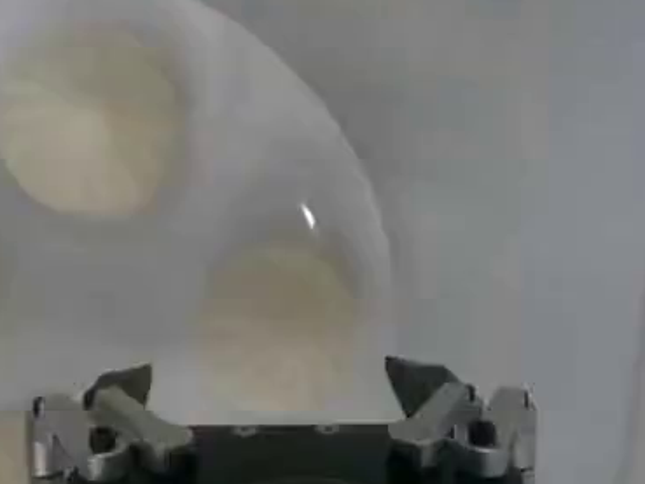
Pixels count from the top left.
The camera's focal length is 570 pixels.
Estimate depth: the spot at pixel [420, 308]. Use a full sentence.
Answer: Looking through the camera, the spot at pixel [420, 308] is about 33.0 cm away.
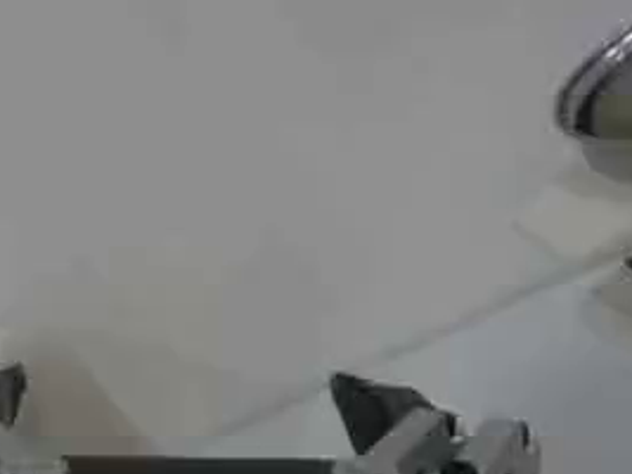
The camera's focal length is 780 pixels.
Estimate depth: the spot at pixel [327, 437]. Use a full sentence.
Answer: Looking through the camera, the spot at pixel [327, 437] is about 71.0 cm away.
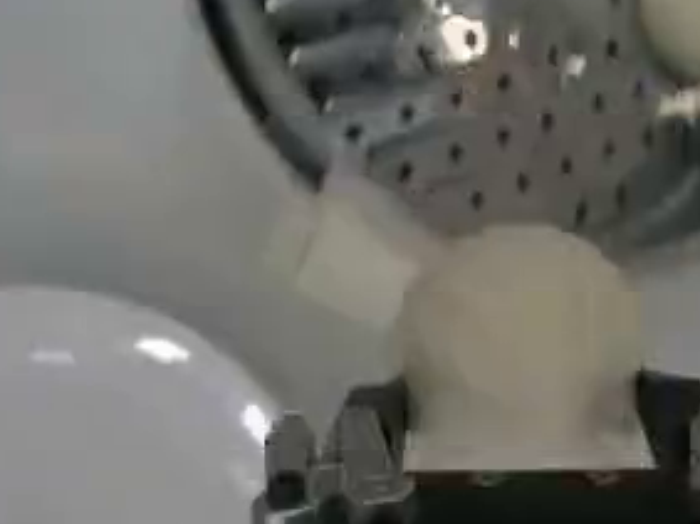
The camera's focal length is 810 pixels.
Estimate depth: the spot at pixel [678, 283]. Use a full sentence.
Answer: Looking through the camera, the spot at pixel [678, 283] is about 54.8 cm away.
